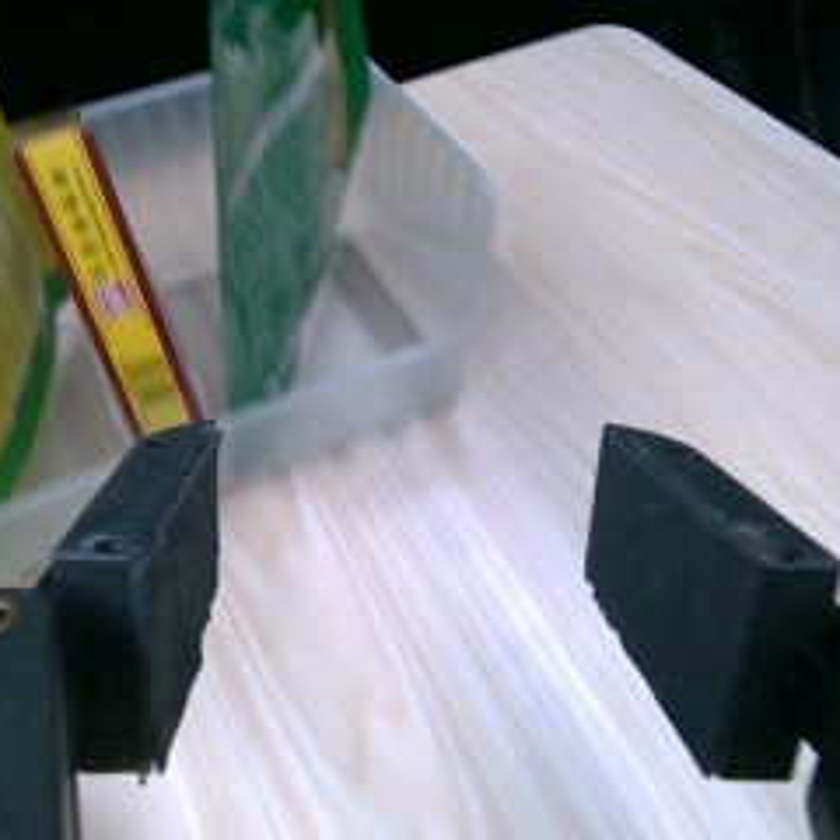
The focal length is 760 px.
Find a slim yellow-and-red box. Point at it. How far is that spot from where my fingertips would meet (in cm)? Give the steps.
Where the fingertips would meet: at (391, 478), depth ~ 11.2 cm
Slim yellow-and-red box: at (106, 281), depth ~ 23.2 cm
Forward = object depth - fingertip depth = 23.2 - 11.2 = 12.0 cm
Right of the fingertips ~ -7.7 cm
Down from the fingertips ~ -5.1 cm
Total distance = sqrt(forward**2 + right**2 + down**2) = sqrt(12.0**2 + (-7.7)**2 + (-5.1)**2) = 15.1 cm
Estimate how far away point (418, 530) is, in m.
0.282
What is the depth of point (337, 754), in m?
0.237
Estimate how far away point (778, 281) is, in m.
0.348
